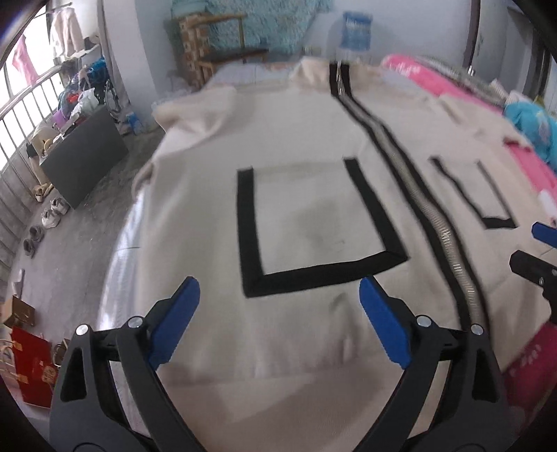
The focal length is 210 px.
the surface at (147,156) or the surface at (343,296) nearer to camera
Answer: surface at (343,296)
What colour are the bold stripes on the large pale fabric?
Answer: The bold stripes are black.
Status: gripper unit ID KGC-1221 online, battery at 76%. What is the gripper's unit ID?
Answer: KGC-1221
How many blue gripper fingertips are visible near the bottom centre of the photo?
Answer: There are two blue fingertips near the bottom centre.
Could you figure out which of the spot located at (431,80) and the surface at (386,384) is farther away?
Answer: spot located at (431,80)
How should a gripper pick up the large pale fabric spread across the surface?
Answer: Pinch an edge and lift gently
